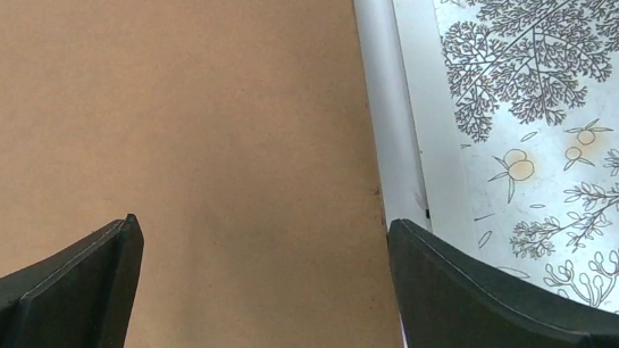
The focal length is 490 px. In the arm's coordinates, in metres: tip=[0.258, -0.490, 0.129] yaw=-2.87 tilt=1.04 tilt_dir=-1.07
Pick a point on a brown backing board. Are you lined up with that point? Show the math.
Brown backing board: pixel (118, 75)
Spot straight below the gripper: (333, 224)
Error right in the image ~ -0.131 m
Error up in the image ~ 0.086 m
Image right, in the arm's axes = (cos(yaw), sin(yaw)) = (cos(-2.87), sin(-2.87)) = (-0.963, -0.268)
Image up, in the arm's axes = (-sin(yaw), cos(yaw)) = (0.268, -0.963)
Move = error right * image right + error up * image up = -0.131 * (-0.963, -0.268) + 0.086 * (0.268, -0.963) = (0.149, -0.048) m
Target = tip + move = (0.258, -0.490) + (0.149, -0.048) = (0.407, -0.538) m
Length of the move = sqrt(0.149**2 + (-0.048)**2) = 0.157 m
Lined up (within 0.02 m)? 0.157 >= 0.02, so no
